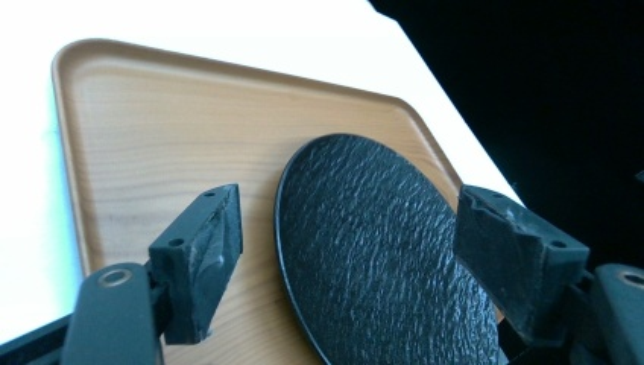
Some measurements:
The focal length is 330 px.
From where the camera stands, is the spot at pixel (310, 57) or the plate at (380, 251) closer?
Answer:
Going with the plate at (380, 251).
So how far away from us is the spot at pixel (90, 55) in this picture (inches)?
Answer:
About 8 in from the camera.
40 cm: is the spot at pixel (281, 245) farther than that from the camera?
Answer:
Nope.
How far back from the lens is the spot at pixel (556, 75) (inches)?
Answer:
The spot at pixel (556, 75) sits about 30 in away.
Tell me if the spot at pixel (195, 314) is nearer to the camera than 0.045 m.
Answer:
Nope.
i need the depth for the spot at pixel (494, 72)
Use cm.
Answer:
Close to 85 cm.
